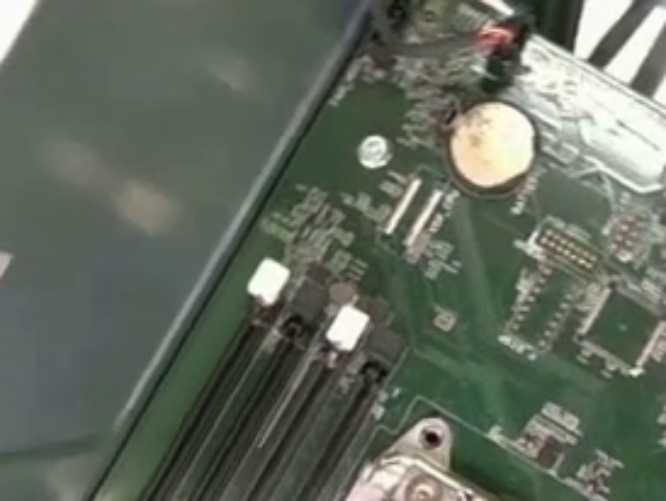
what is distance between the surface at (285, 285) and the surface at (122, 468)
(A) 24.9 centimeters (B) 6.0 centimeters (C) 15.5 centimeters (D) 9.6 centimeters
B
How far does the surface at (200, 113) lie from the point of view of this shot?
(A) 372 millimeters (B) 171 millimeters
B
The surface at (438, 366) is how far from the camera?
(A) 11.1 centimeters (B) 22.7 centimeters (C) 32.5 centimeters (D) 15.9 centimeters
B
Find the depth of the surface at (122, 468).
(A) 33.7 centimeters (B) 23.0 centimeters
B
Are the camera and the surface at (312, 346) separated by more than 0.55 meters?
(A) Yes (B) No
B
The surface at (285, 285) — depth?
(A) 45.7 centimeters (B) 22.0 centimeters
B
